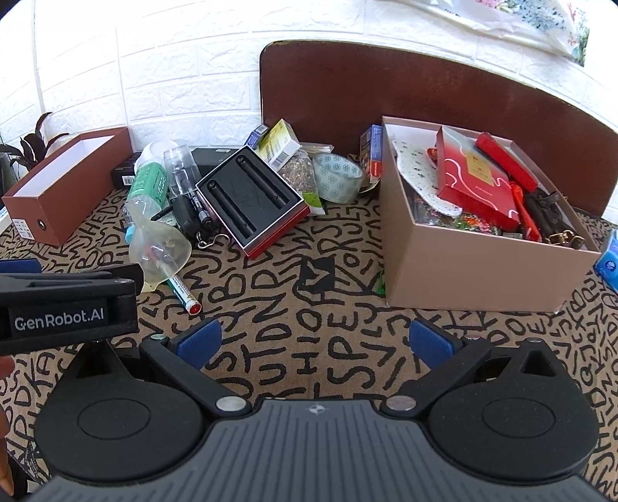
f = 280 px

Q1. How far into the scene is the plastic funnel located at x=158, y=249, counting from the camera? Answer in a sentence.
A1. I'd say 32.6 centimeters.

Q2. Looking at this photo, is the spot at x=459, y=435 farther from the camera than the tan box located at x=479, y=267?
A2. no

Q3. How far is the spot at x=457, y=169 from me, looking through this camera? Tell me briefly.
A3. Maybe 28.1 centimeters.

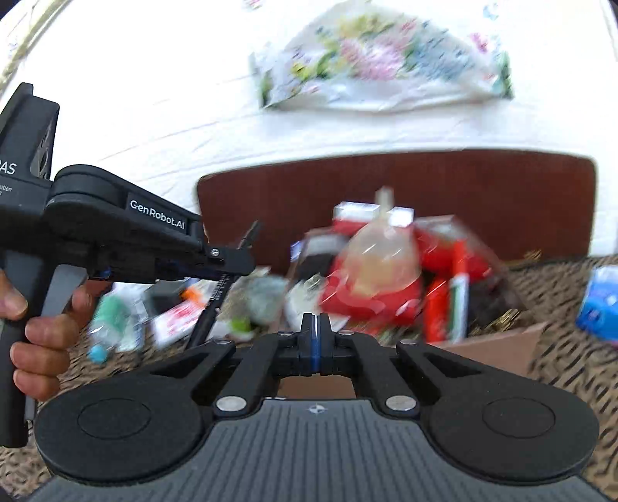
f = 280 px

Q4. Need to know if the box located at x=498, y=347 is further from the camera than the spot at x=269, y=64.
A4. no

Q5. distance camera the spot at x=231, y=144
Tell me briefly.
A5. 48.9 centimeters from the camera.

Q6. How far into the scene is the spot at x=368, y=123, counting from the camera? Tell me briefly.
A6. Somewhere near 46.2 centimeters.

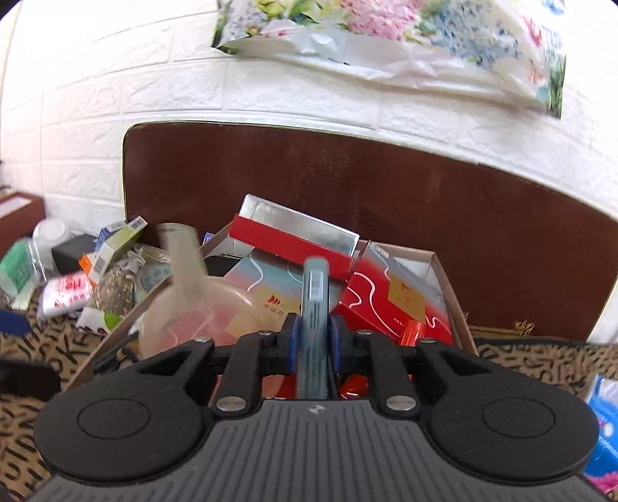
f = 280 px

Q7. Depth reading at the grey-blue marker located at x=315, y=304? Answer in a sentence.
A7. The grey-blue marker located at x=315, y=304 sits about 13.6 centimeters away.

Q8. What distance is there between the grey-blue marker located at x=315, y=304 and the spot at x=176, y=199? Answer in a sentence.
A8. It's about 33.0 centimeters.

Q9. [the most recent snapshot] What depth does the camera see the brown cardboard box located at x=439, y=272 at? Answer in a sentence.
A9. The depth is 30.4 centimeters.

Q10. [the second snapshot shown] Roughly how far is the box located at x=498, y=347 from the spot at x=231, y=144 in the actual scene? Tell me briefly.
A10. About 50.8 centimeters apart.

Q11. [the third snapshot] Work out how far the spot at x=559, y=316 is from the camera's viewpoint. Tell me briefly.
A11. Around 34.6 centimeters.

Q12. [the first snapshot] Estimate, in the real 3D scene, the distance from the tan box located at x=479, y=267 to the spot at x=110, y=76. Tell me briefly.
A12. ~74.5 centimeters

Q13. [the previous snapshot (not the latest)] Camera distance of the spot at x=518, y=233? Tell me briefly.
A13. Approximately 47.1 centimeters.

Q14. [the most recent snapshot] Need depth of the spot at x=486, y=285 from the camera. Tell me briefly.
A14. 35.1 centimeters from the camera.

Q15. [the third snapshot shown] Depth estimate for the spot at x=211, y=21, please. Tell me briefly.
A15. Roughly 28.5 centimeters from the viewpoint.

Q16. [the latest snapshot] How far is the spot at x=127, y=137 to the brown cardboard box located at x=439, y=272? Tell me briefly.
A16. About 47.9 centimeters apart.

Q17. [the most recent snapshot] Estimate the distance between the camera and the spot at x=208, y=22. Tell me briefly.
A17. Around 28.5 centimeters.

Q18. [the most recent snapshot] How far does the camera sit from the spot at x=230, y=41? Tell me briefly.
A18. Close to 25.7 centimeters.

